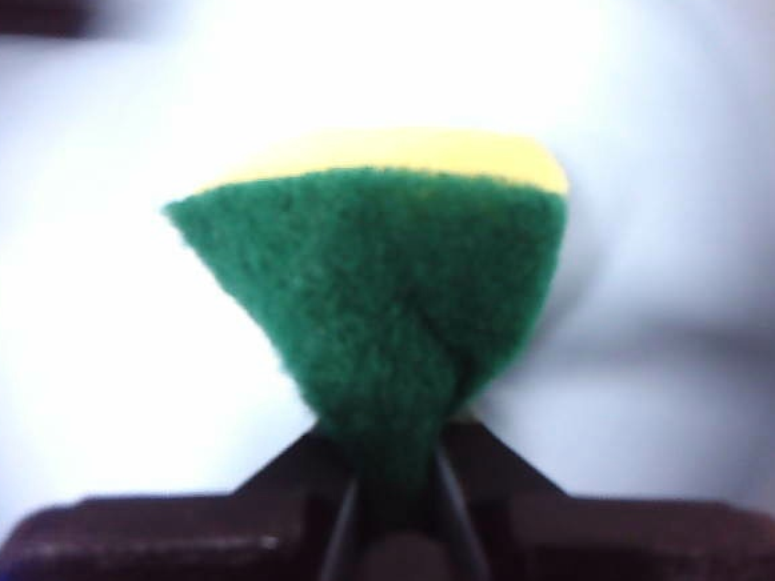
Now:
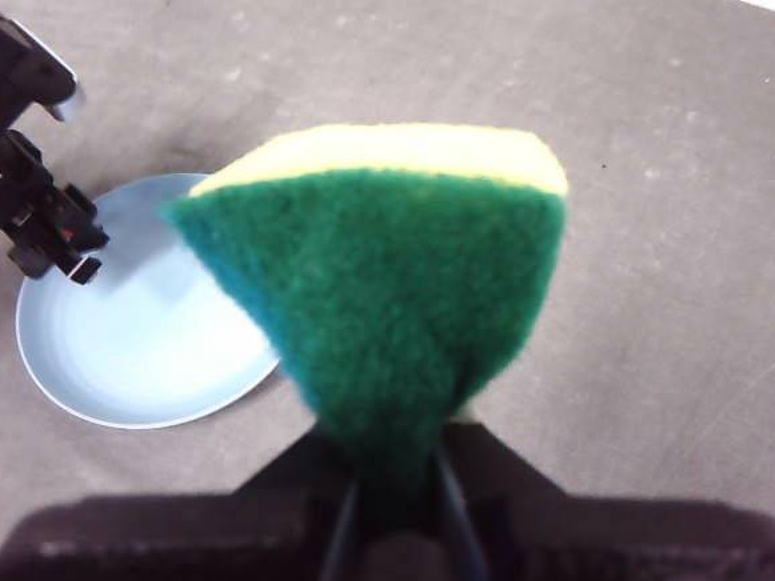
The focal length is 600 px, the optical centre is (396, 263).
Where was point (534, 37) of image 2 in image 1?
out of view
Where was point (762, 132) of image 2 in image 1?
out of view
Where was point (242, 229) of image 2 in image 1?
moved
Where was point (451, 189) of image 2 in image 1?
moved
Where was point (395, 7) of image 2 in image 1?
out of view
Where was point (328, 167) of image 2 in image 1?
moved
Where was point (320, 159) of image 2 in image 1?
moved
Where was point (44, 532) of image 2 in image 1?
on the gripper
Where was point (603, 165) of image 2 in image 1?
out of view
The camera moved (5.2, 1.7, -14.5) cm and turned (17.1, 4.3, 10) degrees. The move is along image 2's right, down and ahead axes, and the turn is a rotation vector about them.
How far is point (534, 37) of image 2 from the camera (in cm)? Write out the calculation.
In image 1: out of view, so can't triangulate
Depth ≈ 60.4 cm
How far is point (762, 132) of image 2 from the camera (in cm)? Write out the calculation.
In image 1: out of view, so can't triangulate
Depth ≈ 54.5 cm
